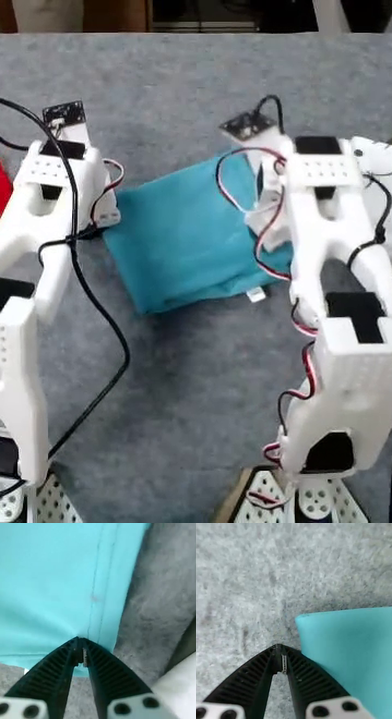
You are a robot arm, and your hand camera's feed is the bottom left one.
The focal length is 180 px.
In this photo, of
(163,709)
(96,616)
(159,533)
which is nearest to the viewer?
(163,709)

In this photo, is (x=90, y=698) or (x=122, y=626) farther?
(x=90, y=698)

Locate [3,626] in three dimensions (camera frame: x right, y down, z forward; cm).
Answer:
(-7.2, 0.4, 14.0)

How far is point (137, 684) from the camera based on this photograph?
0.294 feet

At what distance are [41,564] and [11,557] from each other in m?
0.020

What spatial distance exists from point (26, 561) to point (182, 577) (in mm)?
102

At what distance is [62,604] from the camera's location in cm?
13.2

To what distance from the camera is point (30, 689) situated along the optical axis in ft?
0.279

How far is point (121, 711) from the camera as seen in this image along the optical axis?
7.7cm

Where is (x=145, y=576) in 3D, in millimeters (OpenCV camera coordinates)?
(31, -29, 122)

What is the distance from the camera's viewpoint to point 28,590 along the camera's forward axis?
129mm

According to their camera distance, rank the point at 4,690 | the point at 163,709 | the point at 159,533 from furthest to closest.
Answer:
the point at 4,690, the point at 159,533, the point at 163,709

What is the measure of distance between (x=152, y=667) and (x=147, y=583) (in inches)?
2.84

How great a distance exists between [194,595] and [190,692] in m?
0.063

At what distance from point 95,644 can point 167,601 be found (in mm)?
58

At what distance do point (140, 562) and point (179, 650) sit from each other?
73mm

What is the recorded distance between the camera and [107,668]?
10.1 cm

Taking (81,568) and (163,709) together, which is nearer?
(163,709)

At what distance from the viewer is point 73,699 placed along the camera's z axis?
0.574 ft

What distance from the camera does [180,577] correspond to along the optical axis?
0.121m

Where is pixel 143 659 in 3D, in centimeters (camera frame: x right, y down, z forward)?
(3.7, 3.1, 15.2)

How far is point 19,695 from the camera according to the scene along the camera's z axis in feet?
0.267

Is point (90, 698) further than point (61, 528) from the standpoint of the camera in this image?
Yes
